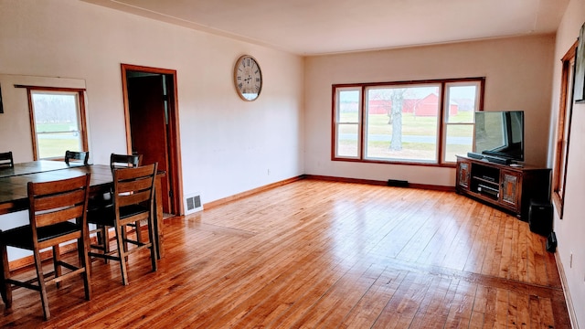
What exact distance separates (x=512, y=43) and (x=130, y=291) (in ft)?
21.6

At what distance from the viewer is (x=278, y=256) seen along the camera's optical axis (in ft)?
12.3

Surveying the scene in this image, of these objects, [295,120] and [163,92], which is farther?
[295,120]

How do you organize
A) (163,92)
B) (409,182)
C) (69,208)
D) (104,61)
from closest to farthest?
(69,208) < (104,61) < (163,92) < (409,182)

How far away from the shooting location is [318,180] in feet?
27.0

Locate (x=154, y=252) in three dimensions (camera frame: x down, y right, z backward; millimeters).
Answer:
(808, -1268, -3387)

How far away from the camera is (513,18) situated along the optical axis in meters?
4.85

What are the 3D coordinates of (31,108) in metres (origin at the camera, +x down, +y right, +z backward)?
(-0.54, -2.52, -3.57)

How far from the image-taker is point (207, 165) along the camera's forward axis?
5758 mm

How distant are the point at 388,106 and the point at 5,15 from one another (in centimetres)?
611

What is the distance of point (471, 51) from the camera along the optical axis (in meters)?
6.46

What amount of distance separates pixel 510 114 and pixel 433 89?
1732mm

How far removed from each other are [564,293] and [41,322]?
3920mm

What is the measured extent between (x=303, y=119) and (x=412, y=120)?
7.73 feet

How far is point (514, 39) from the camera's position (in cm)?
610

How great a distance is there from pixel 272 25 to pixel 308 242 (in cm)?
297

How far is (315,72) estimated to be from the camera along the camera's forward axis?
802 cm

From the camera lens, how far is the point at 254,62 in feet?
21.5

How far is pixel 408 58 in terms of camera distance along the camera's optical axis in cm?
700

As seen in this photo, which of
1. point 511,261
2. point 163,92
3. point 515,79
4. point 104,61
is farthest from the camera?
point 515,79

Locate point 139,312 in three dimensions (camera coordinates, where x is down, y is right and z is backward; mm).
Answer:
(1082, -1123, -2711)

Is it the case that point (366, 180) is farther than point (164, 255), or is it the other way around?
point (366, 180)

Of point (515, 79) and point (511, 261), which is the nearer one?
point (511, 261)
